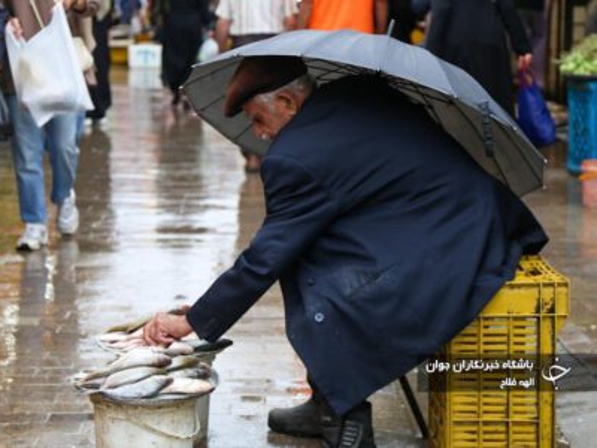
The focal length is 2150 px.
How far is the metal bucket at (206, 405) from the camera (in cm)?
764.7
